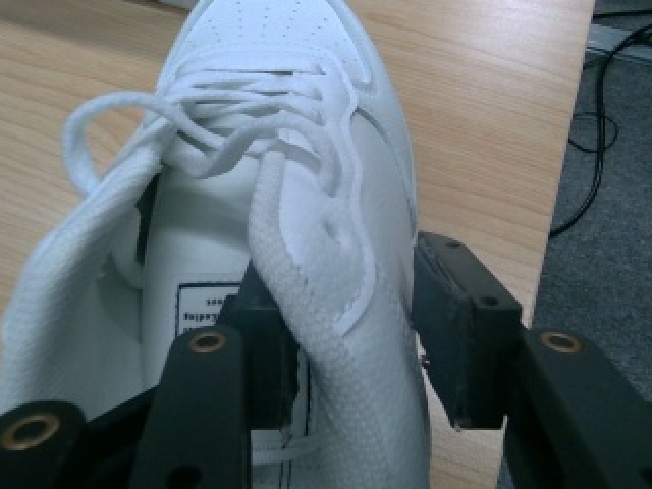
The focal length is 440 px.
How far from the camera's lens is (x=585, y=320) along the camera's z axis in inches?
31.98

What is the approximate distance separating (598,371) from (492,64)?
0.209 metres

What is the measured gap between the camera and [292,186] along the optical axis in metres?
0.086

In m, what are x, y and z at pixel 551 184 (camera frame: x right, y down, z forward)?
(0.101, -0.027, 0.200)

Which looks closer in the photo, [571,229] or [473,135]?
[473,135]

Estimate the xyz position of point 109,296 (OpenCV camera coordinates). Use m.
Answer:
(-0.051, 0.012, 0.103)

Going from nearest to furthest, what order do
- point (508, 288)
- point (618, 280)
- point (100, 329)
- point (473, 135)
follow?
point (100, 329)
point (508, 288)
point (473, 135)
point (618, 280)

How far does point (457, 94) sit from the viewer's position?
0.737 feet

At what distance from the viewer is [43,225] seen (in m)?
0.201

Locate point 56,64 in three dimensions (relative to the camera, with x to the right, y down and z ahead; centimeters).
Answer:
(-15.3, -10.2, 24.6)

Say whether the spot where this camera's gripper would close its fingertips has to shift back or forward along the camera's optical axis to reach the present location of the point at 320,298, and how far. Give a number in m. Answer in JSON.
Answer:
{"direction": "back", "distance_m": 0.038}

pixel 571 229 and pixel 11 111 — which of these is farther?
pixel 571 229

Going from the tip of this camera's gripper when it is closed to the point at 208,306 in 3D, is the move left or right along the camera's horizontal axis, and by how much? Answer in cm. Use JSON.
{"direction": "left", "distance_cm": 3.4}

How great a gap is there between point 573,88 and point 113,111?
0.776 ft

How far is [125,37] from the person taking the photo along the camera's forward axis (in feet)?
0.831

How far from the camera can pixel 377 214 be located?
0.304ft

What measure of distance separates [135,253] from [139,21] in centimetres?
19.5

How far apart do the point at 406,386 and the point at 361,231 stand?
0.097 feet

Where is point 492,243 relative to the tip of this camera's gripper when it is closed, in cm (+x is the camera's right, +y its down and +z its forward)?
(6.3, -0.7, 7.6)

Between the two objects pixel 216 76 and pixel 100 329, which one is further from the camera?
pixel 216 76

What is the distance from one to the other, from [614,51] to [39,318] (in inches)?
52.06

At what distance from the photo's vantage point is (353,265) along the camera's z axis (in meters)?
0.081

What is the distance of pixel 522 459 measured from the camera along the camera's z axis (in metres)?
0.068

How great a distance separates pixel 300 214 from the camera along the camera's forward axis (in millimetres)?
82

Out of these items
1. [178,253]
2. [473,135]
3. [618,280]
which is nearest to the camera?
[178,253]

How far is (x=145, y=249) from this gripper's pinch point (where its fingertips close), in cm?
6.4

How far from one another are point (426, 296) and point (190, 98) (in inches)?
3.00
